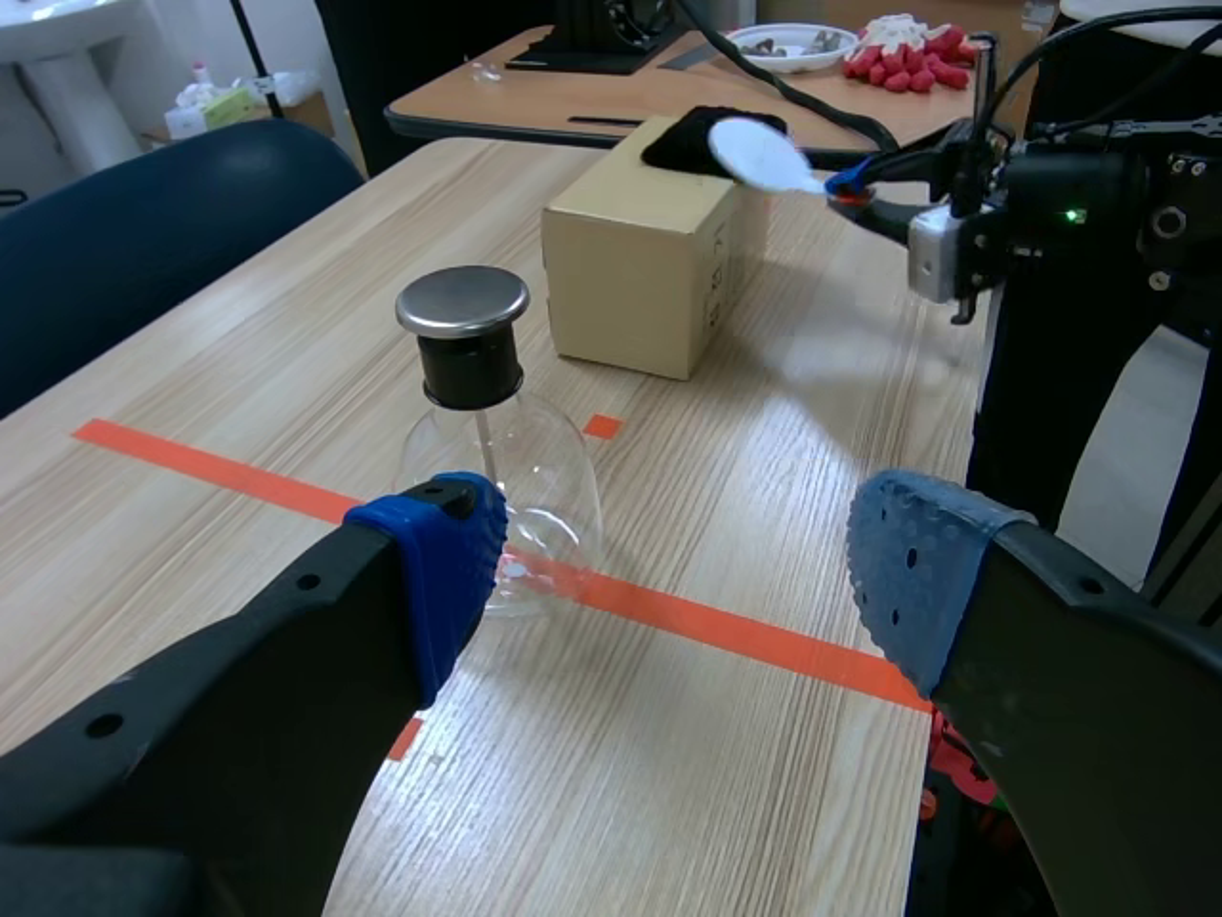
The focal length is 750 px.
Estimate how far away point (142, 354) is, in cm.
54.5
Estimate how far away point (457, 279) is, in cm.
28.5
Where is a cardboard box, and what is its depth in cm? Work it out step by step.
Pixel: (652, 249)
Endpoints: (577, 356), (692, 175)
Apparent size = √((692 - 577)² + (356 - 175)²) = 214 px
True size ≈ 13.4 cm
Depth = focal length × true size / apparent size = 750 × 13.4 / 214 = 47.0 cm
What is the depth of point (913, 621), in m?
0.114
